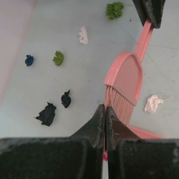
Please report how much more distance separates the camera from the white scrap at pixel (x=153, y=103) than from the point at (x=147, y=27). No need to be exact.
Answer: 0.14 m, approximately.
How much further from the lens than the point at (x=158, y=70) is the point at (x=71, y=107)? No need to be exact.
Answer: Looks like 0.12 m.
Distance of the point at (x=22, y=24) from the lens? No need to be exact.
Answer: The point at (x=22, y=24) sits about 0.67 m away.
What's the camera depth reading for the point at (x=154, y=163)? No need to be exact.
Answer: 0.03 m from the camera.
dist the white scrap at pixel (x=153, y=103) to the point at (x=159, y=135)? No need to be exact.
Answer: It comes to 0.07 m.
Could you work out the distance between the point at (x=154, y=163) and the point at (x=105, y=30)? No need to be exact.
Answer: Roughly 0.48 m.
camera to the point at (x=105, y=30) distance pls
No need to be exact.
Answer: Maybe 0.47 m.
